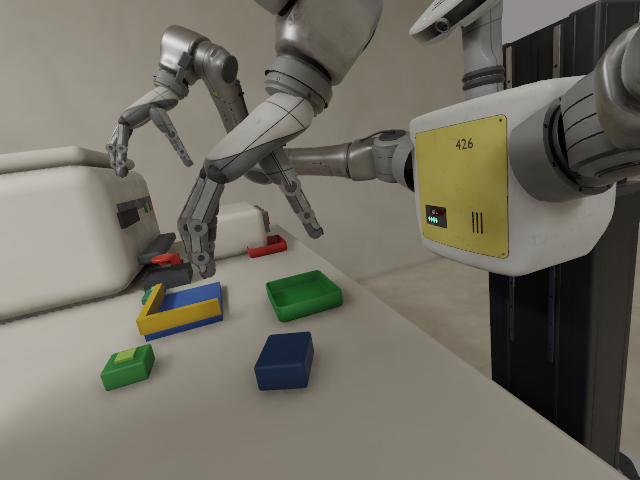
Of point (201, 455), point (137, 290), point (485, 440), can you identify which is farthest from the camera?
point (137, 290)

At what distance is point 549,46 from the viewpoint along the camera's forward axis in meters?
0.539

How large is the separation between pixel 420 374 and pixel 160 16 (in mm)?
2432

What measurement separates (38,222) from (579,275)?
1066mm

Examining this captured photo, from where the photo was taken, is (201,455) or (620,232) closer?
(201,455)

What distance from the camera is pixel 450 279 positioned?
2.447 metres

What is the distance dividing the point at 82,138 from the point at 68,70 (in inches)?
14.86

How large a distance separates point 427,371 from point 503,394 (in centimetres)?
7.2

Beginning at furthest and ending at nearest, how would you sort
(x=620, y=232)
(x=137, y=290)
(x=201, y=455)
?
(x=137, y=290) → (x=620, y=232) → (x=201, y=455)

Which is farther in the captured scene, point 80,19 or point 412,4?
point 412,4

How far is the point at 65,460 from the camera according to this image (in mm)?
297

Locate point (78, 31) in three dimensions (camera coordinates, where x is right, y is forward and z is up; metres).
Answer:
(-1.385, 1.811, 1.196)

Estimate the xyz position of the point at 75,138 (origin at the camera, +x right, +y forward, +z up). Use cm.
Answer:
(-146.9, 189.6, 61.0)

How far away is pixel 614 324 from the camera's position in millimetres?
592

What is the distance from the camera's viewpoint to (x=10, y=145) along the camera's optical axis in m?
1.808

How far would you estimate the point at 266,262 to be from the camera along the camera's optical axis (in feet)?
2.744

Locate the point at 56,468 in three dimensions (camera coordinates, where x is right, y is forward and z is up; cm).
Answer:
(-24.2, 29.0, -21.0)

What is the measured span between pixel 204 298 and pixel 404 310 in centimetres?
170.4

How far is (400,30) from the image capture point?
2.401 m

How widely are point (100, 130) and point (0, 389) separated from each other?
76.86 inches

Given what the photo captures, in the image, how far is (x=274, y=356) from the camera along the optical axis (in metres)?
0.354

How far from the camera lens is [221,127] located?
213.5cm
